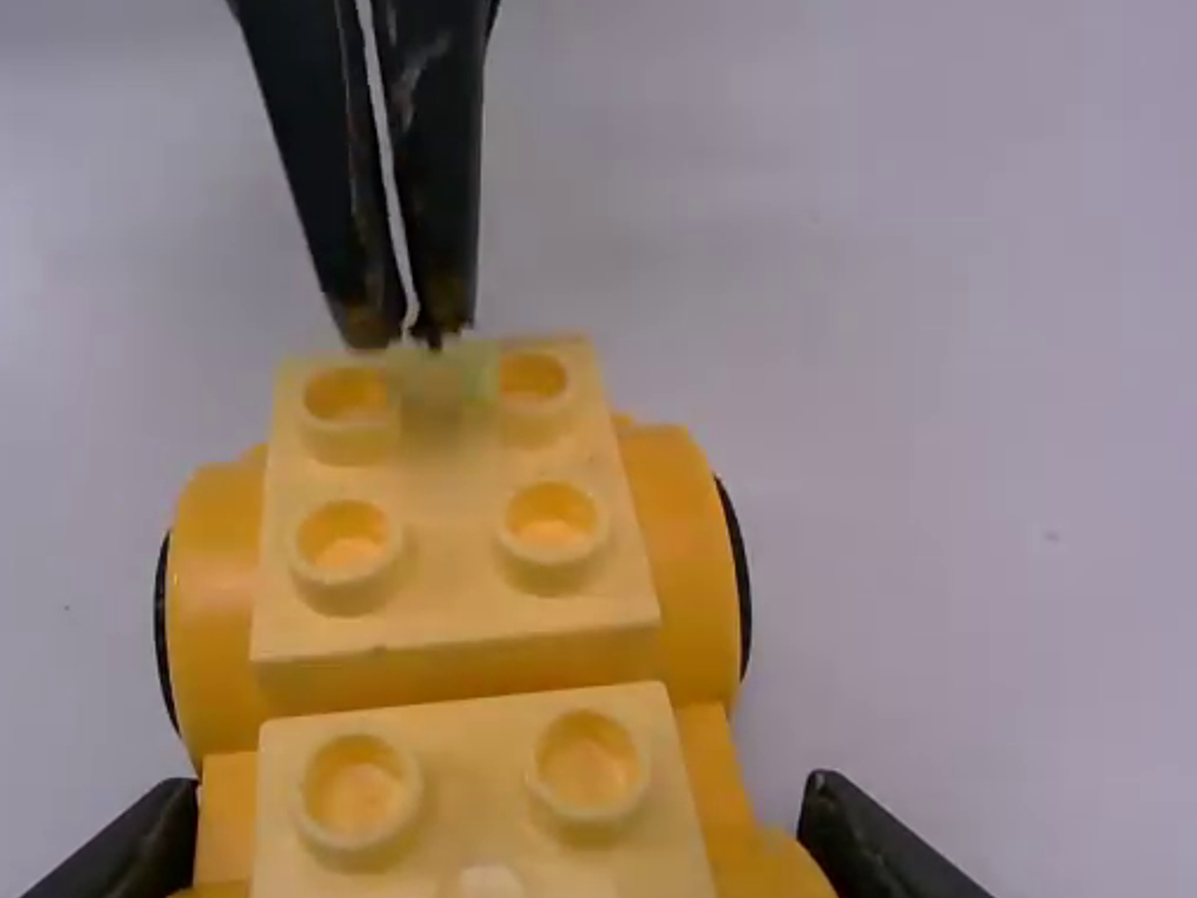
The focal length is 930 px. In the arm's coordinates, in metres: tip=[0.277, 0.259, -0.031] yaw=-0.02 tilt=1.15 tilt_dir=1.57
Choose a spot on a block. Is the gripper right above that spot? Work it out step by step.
Block: at (481, 870)
Going straight down, the gripper lands at: (509, 830)
Gap right in the picture: about -0.001 m
Gap up in the picture: about -0.012 m
Picture right, in the arm's axes = (cos(yaw), sin(yaw)) = (cos(-0.02), sin(-0.02)) = (1.000, -0.020)
Picture up, in the arm's axes = (-sin(yaw), cos(yaw)) = (0.020, 1.000)
Move = gap right * picture right + gap up * picture up = -0.001 * (1.000, -0.020) + (-0.012) * (0.020, 1.000) = (-0.001, -0.012) m
Target = tip + move = (0.277, 0.259) + (-0.001, -0.012) = (0.276, 0.247) m
Length of the move = sqrt((-0.001)^2 + (-0.012)^2) = 0.012 m
Lined up (within 0.02 m)? 0.012 < 0.02, so yes
